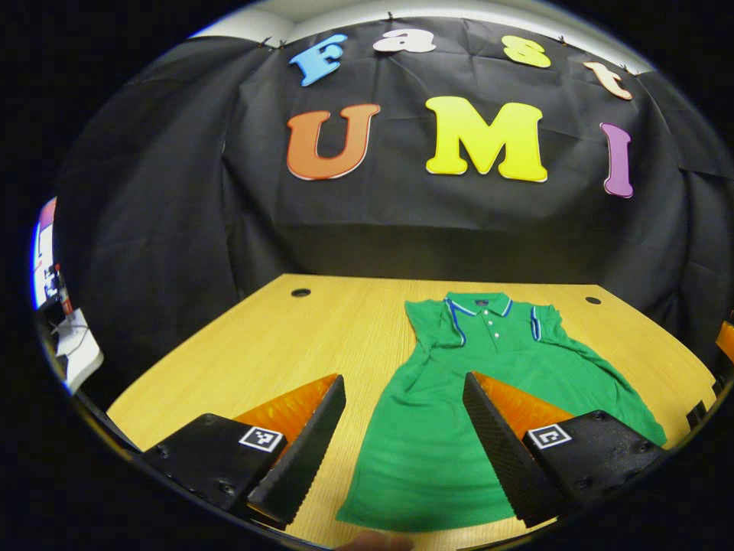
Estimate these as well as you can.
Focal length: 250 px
Prompt: Estimate depth: the table at pixel x=349, y=321.
Response: Approx. 19.1 in.

Prompt: Of point x=319, y=184 and the green shirt at pixel x=446, y=428, which one is farther from the camera?
Response: Point x=319, y=184.

Prompt: Between point x=465, y=304 and point x=552, y=435, which is at greater depth?
Response: Point x=465, y=304.

Prompt: Which one's further back, point x=261, y=143 or point x=469, y=190?
Response: Point x=261, y=143.

Prompt: Is point x=290, y=431 less than 4.6 in from the camera? Write 1 for yes and 0 for no.
Response: 1

